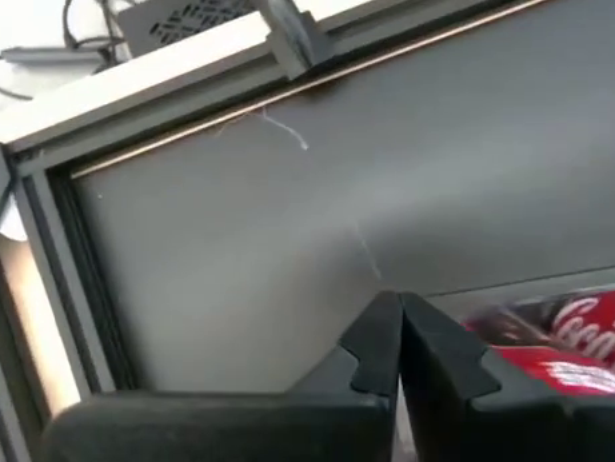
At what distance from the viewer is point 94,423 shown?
36 millimetres

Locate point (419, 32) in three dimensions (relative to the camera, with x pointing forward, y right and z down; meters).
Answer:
(0.209, 0.055, -0.098)

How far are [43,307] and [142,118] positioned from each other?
117 mm

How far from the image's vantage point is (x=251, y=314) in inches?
9.28

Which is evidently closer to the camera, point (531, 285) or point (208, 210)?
point (531, 285)

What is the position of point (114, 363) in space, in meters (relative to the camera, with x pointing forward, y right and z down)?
(0.236, -0.100, 0.070)

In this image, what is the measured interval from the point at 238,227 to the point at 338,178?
60 millimetres

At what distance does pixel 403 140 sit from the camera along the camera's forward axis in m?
0.220

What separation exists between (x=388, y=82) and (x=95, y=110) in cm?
15.1

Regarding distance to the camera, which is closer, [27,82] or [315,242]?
[315,242]

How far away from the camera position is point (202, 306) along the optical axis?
241 millimetres

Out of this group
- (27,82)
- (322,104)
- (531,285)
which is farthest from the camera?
(27,82)

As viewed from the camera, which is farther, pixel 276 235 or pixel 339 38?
pixel 276 235

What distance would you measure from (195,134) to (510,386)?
0.217 m

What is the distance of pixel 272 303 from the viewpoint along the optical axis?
0.233 m

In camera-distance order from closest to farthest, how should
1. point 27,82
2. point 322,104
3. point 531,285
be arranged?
point 531,285 → point 322,104 → point 27,82

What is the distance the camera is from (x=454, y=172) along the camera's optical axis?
0.704 ft

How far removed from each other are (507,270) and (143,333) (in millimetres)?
198

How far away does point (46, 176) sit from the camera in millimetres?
238

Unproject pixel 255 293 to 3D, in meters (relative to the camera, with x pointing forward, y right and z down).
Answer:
(0.235, -0.027, 0.033)

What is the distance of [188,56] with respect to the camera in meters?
0.229

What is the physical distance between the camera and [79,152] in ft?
0.778

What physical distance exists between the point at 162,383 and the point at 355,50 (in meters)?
0.203
